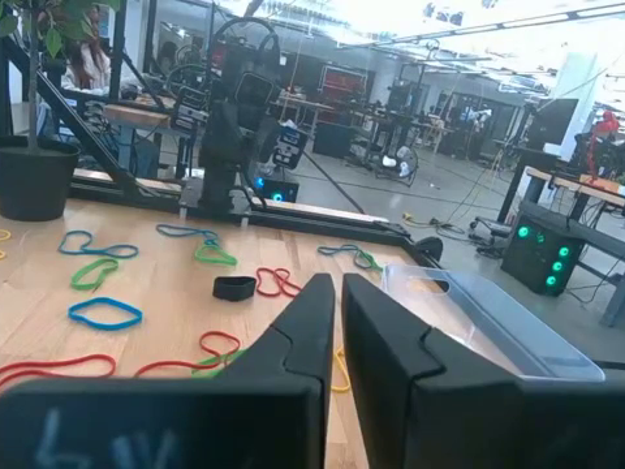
(1) Tell me the distance from the viewpoint to the surface at [130, 298].
(A) 0.96m
(B) 4.27m
(C) 2.03m
(D) 0.45m
Solution: (D) 0.45m
(2) How far away from the viewer does the surface at [556, 249] sit?
(A) 2.92m
(B) 5.54m
Solution: (A) 2.92m
(3) Measure the straight-line distance from the surface at [569, 308] to the surface at [185, 353].
(A) 4.64m
(B) 3.13m
(C) 1.43m
(D) 2.11m
Solution: (B) 3.13m
(4) What is the direct line distance between the surface at [556, 249] and the surface at [130, 298]?
(A) 6.50m
(B) 28.89m
(C) 13.70m
(D) 3.08m
Solution: (D) 3.08m
(5) Estimate the distance between the camera and the surface at [569, 308].
(A) 2.89m
(B) 1.46m
Solution: (A) 2.89m
(6) How far away does the surface at [445, 170] sit from the point where this was shot?
(A) 4.47m
(B) 8.37m
Solution: (A) 4.47m
(7) How far away does the surface at [7, 319] sit from the point where this was shot?
(A) 0.37m
(B) 0.69m
(C) 0.11m
(D) 0.20m
Solution: (A) 0.37m
